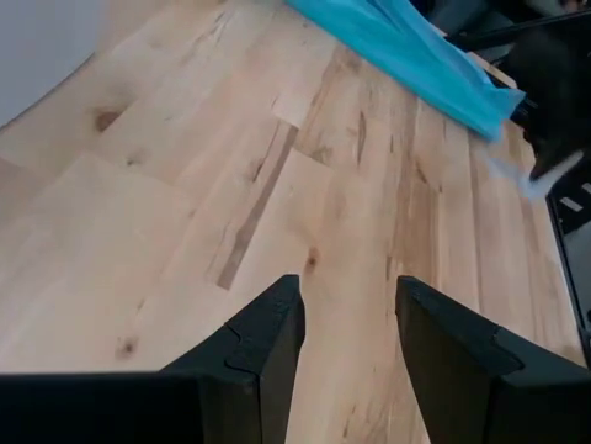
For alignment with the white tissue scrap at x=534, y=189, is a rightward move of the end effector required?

yes

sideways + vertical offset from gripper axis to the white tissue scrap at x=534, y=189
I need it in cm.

20.6 centimetres to the right / 4.4 centimetres down.

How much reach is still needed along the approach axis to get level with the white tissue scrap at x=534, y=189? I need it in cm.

Roughly 28.5 centimetres.

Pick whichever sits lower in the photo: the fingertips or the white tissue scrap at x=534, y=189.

The fingertips.

